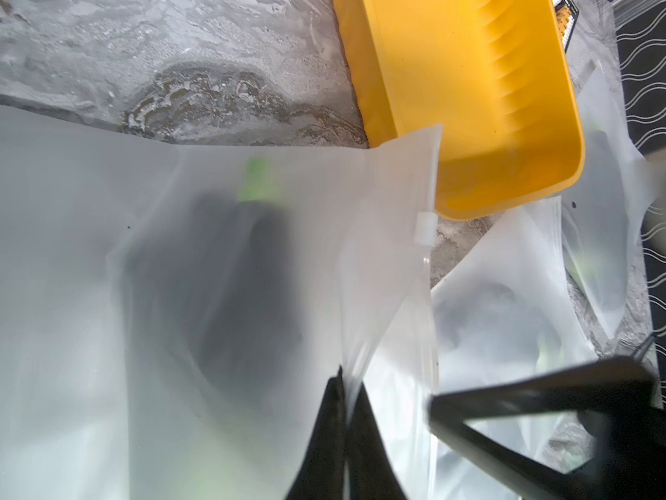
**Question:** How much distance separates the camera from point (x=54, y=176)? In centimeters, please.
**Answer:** About 18.1 centimeters

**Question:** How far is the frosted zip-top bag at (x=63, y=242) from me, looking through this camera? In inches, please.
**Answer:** About 7.1 inches

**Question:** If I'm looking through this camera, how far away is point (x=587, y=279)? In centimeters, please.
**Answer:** About 34.3 centimeters

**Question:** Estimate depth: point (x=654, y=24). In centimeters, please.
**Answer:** About 47.7 centimeters

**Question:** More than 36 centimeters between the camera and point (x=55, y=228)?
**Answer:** No

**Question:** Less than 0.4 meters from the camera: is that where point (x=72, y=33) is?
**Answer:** Yes

